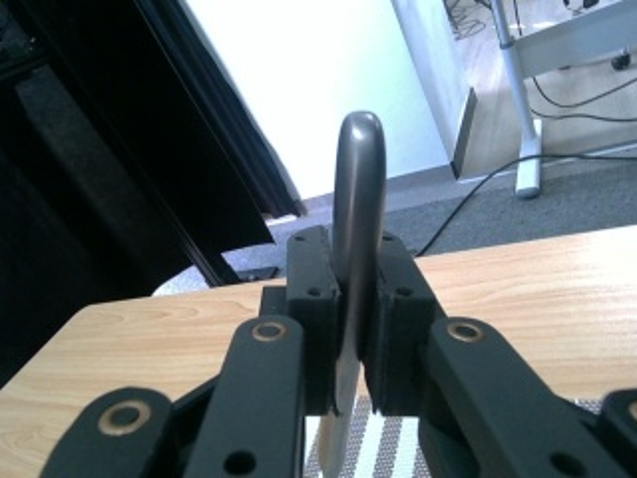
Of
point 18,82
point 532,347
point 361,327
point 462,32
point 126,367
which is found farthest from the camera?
point 462,32

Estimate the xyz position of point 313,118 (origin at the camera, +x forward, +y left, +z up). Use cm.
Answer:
(178.2, 2.2, 49.6)

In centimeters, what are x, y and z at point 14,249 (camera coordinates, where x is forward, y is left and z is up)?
(120.6, 87.3, -3.2)

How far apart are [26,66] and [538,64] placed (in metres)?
1.608

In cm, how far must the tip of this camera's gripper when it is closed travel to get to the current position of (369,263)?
2.9

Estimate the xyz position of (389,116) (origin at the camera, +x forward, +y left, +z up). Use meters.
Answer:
(1.654, -0.267, 0.466)

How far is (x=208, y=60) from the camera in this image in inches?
67.81

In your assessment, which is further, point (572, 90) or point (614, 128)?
point (572, 90)

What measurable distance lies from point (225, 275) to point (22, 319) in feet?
2.243

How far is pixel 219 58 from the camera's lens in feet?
5.798

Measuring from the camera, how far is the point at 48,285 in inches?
50.08

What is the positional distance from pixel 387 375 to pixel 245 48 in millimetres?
1822

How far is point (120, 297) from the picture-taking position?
1479 mm

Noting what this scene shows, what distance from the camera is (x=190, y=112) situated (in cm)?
131.3

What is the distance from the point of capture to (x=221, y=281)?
1660 mm

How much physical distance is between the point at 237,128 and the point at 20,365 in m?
1.191

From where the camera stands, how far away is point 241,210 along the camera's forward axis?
148.7cm

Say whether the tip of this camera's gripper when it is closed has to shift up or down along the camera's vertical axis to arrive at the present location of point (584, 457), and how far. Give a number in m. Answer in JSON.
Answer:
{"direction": "down", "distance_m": 0.018}

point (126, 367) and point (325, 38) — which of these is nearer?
point (126, 367)

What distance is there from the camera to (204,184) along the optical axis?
1.455m

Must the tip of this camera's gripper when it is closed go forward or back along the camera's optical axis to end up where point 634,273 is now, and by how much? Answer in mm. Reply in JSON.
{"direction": "forward", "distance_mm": 158}

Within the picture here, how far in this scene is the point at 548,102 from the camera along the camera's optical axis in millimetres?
1806

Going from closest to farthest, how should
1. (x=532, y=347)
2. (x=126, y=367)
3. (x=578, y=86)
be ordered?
1. (x=532, y=347)
2. (x=126, y=367)
3. (x=578, y=86)

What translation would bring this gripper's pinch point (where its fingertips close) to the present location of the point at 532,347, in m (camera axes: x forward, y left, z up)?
(0.148, -0.122, -0.058)

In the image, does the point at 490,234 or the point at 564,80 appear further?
the point at 564,80

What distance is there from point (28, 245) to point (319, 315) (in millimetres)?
1440

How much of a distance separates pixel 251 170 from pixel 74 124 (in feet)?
2.501
